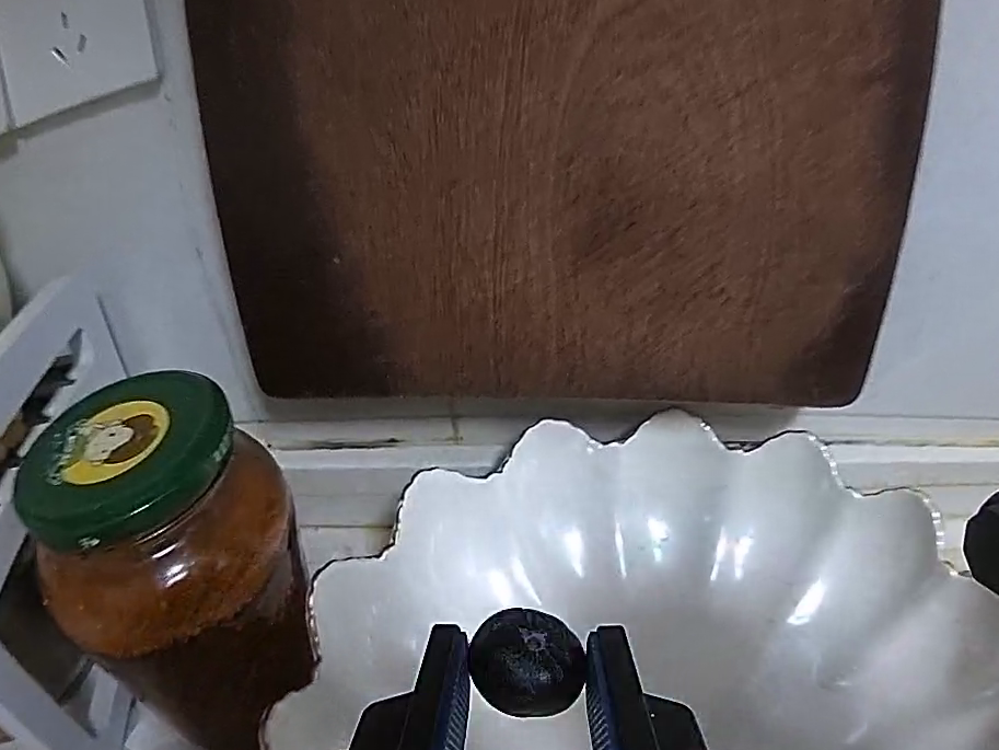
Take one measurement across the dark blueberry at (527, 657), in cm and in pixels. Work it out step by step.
Real size ~ 2.1 cm
Endpoints: (527, 609), (527, 718)
Size in pixels = 718 - 609 = 109 px
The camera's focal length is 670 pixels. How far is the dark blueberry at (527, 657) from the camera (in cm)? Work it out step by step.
Distance from the camera = focal length * real size / size in pixels = 670 * 2.1 / 109 = 12.9 cm
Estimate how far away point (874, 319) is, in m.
0.24
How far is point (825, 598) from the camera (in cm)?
28.7
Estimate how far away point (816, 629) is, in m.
0.28
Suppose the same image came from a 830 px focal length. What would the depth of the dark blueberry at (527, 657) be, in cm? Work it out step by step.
Distance from the camera = focal length * real size / size in pixels = 830 * 2.1 / 109 = 16.0 cm
